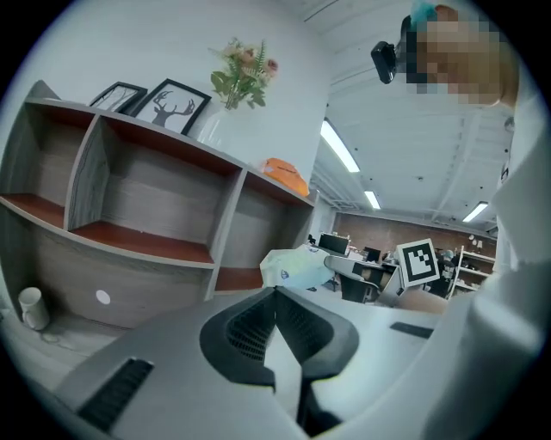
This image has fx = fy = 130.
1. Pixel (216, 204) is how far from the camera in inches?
14
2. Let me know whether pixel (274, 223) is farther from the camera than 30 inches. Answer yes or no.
no
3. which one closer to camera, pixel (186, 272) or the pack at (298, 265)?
pack at (298, 265)
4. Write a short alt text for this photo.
A fisheye view over a gripper's black jaws shows a wooden shelf unit with decorations on top and an office in the background.
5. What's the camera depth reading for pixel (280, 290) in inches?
4
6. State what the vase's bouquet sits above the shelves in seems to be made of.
The vase seems to be made of white ceramic or a similar glossy material.
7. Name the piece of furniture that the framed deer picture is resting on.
The wooden shelf unit
